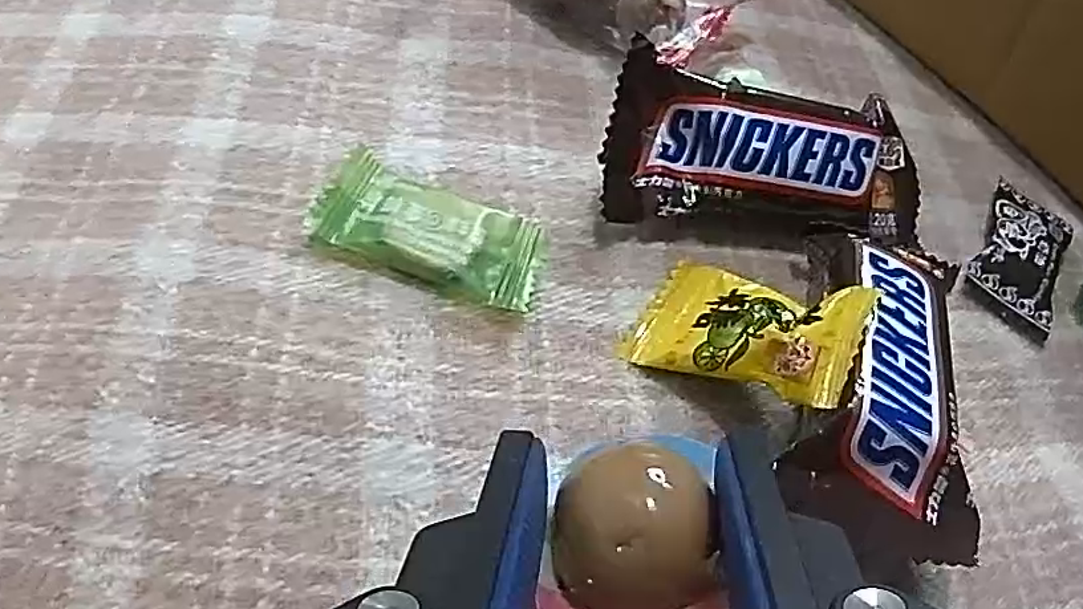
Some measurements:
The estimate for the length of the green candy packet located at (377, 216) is 4.7 cm.
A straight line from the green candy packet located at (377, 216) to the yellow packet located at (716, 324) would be 7.0 cm long.
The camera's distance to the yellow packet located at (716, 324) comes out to 15.5 cm.
